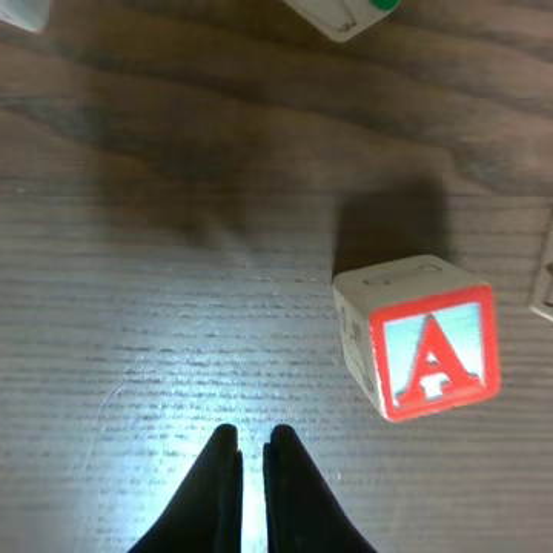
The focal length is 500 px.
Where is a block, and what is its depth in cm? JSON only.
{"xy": [415, 304], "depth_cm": 11.1}
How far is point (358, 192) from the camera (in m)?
0.133
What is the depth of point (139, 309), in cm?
13.4
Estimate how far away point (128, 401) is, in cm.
14.0
